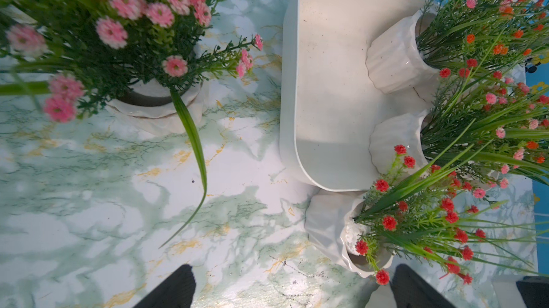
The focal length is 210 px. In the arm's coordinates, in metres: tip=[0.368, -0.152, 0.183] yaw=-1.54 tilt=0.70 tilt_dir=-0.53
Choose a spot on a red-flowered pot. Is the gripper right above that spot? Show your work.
Red-flowered pot: pixel (331, 231)
Going straight down, the gripper lands at: (233, 219)
Error right in the picture ≈ 0.095 m
Error up in the picture ≈ -0.010 m
Picture right, in the arm's axes = (cos(yaw), sin(yaw)) = (cos(-1.54), sin(-1.54)) = (0.031, -1.000)
Picture up, in the arm's axes = (-sin(yaw), cos(yaw)) = (1.000, 0.031)
Move = error right × picture right + error up × picture up = 0.095 × (0.031, -1.000) + (-0.010) × (1.000, 0.031) = (-0.007, -0.095) m
Target = tip + move = (0.368, -0.152) + (-0.007, -0.095) = (0.361, -0.247) m
Length of the move = √((-0.007)² + (-0.095)²) = 0.095 m
Lined up (within 0.02 m)? 0.095 ≥ 0.02, so no
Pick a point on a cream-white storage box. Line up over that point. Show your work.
Cream-white storage box: pixel (329, 82)
Going straight down, the gripper lands at: (233, 219)
Error right in the picture ≈ 0.135 m
Error up in the picture ≈ 0.180 m
Picture right, in the arm's axes = (cos(yaw), sin(yaw)) = (cos(-1.54), sin(-1.54)) = (0.031, -1.000)
Picture up, in the arm's axes = (-sin(yaw), cos(yaw)) = (1.000, 0.031)
Move = error right × picture right + error up × picture up = 0.135 × (0.031, -1.000) + 0.180 × (1.000, 0.031) = (0.184, -0.129) m
Target = tip + move = (0.368, -0.152) + (0.184, -0.129) = (0.552, -0.281) m
Length of the move = √(0.184² + (-0.129)²) = 0.225 m
Lined up before moving (within 0.02 m)? 0.225 ≥ 0.02, so no
